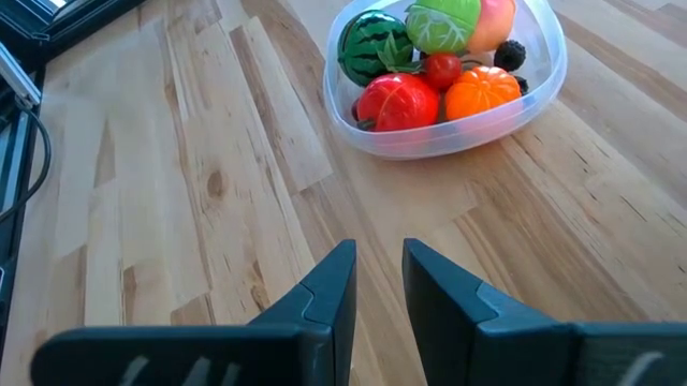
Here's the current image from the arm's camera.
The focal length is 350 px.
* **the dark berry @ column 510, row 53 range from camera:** 0.276 meters
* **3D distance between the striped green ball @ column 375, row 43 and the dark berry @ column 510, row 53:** 0.109 meters
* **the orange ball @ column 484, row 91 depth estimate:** 0.254 meters
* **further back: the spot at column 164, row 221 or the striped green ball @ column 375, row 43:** The spot at column 164, row 221
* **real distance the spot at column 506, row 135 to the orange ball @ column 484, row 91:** 0.040 meters
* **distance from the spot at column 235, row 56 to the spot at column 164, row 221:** 0.227 meters
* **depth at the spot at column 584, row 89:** 0.264 meters
